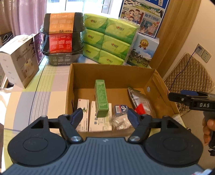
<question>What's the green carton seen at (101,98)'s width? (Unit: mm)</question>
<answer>Around 34 mm.</answer>
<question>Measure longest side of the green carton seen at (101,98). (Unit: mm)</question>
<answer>Around 127 mm.</answer>
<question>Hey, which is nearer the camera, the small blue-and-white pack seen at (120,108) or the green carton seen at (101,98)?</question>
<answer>The green carton.</answer>
